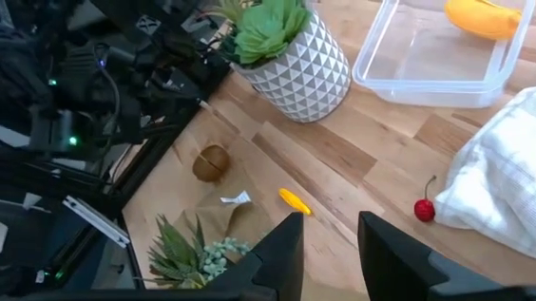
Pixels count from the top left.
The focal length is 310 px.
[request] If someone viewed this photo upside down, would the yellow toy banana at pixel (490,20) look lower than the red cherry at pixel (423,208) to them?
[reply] Yes.
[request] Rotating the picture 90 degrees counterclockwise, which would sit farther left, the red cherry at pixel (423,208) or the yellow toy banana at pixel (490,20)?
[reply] The yellow toy banana.
